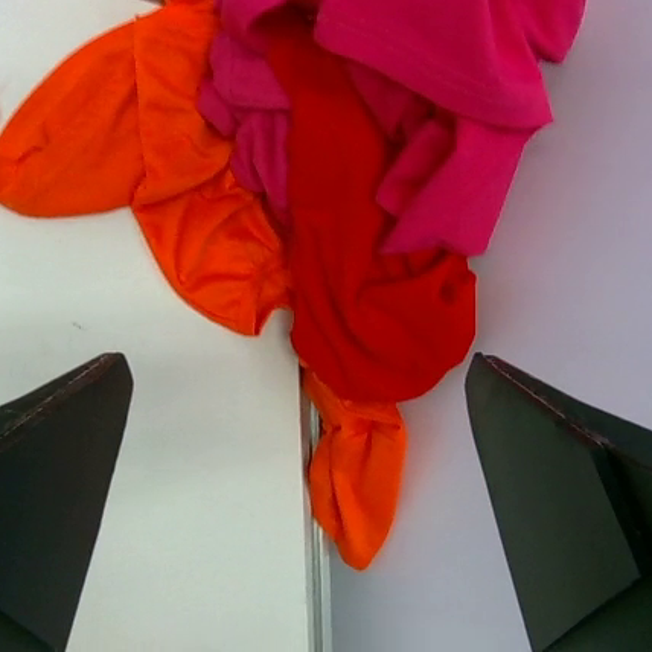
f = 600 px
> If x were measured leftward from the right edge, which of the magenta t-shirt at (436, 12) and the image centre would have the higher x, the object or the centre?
The centre
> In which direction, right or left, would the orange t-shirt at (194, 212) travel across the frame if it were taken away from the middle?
Left
